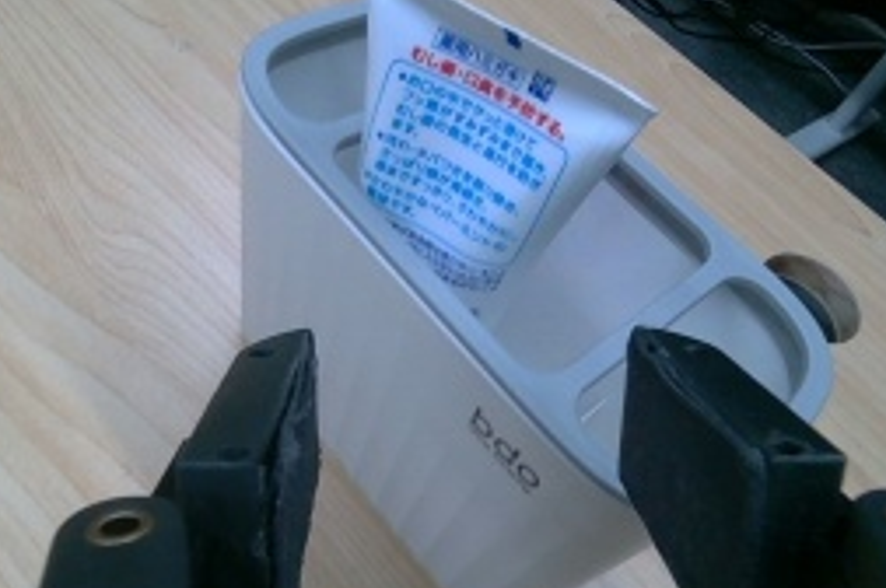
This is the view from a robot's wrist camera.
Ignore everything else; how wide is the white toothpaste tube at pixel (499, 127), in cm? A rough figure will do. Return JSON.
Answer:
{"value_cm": 5}
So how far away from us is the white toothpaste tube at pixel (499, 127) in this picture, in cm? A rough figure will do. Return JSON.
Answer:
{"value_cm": 15}
